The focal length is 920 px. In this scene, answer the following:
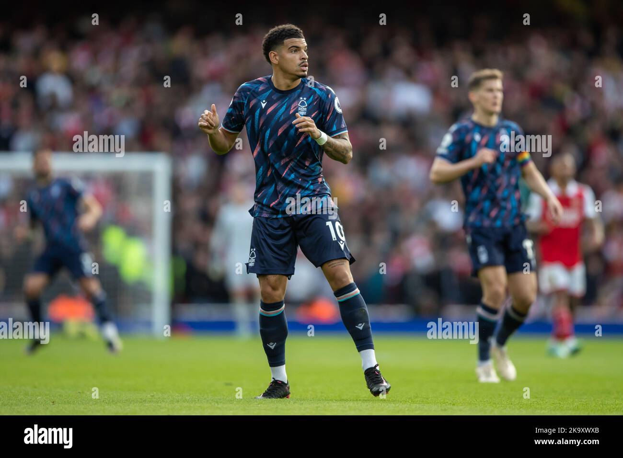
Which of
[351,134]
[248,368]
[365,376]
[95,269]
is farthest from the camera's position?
[351,134]

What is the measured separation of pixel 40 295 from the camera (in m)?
12.6

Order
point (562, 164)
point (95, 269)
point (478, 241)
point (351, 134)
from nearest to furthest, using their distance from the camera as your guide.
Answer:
point (478, 241), point (562, 164), point (95, 269), point (351, 134)

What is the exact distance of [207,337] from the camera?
17094 millimetres

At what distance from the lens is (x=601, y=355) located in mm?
12797

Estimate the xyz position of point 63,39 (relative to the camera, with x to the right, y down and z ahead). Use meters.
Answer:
(-6.49, -4.95, 24.11)

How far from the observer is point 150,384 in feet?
27.3

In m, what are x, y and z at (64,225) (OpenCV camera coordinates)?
(-3.32, -0.05, 12.43)

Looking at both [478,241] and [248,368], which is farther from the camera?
[248,368]

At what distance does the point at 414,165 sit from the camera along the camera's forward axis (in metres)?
21.3

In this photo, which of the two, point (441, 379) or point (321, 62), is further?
point (321, 62)

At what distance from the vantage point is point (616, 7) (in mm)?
24062

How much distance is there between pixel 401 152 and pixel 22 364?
40.5ft

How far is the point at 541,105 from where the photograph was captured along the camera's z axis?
21766 millimetres

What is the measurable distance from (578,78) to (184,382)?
1648cm

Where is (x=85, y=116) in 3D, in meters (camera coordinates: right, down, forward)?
(-5.37, -2.68, 21.94)

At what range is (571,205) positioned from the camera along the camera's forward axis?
510 inches

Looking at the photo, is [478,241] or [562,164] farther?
[562,164]

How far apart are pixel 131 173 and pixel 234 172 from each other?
3.41 metres

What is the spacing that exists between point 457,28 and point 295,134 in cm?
1882

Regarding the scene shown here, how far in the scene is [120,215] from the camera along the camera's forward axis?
17781 millimetres

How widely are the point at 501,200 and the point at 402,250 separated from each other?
10.5 m

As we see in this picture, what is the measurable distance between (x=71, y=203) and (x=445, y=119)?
38.4ft
